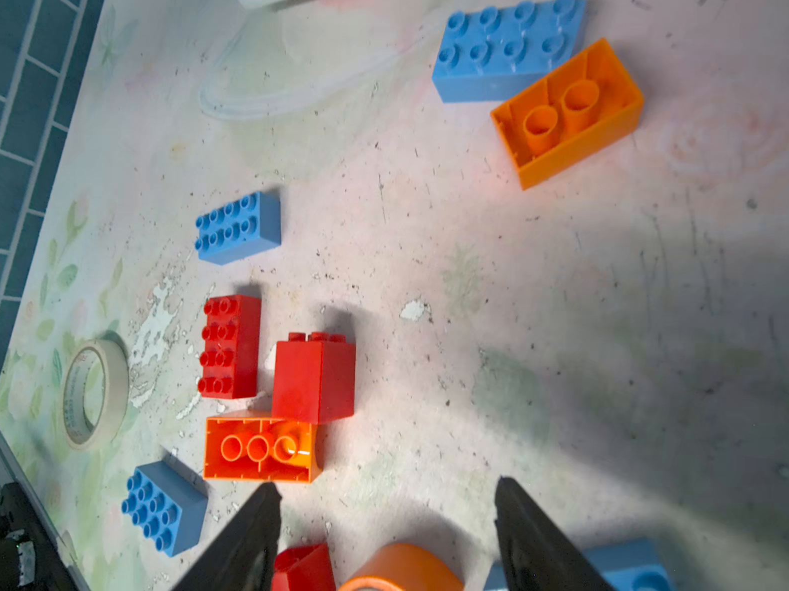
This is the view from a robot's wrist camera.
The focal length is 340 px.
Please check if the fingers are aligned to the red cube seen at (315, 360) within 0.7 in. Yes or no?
no
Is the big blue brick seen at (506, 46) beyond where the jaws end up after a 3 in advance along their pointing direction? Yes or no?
yes
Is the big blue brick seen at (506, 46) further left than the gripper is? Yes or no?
no
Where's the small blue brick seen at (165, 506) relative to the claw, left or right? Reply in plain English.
The small blue brick seen at (165, 506) lies to the gripper's left.
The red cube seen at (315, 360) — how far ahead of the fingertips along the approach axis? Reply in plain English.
The fingertips would come level with the red cube seen at (315, 360) after a forward move of 7.8 cm.
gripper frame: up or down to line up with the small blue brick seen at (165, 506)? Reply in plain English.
In the gripper's frame, pointing straight at the small blue brick seen at (165, 506) requires the gripper to move down.
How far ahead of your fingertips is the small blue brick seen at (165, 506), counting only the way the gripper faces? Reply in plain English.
Measured along the approach axis, the fingertips are short of the small blue brick seen at (165, 506) by 8.6 cm.
